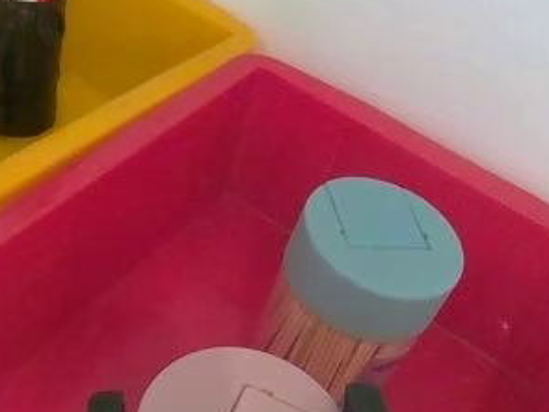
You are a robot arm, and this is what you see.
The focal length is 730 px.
need distance the spot at 110,73 to the blue-lidded jar at 373,256
Measure in inches. Roughly is fine. Use a full sentence. Answer: The distance separating the spot at 110,73 and the blue-lidded jar at 373,256 is roughly 8 in.
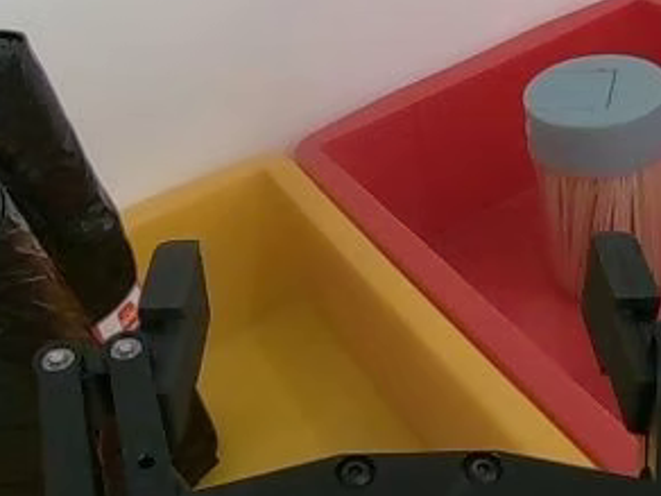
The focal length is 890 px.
need distance the spot at 508,334 to the spot at 209,408
Measure in inches. Roughly is fine. Use a full sentence. Answer: The distance separating the spot at 508,334 and the spot at 209,408 is roughly 5 in.
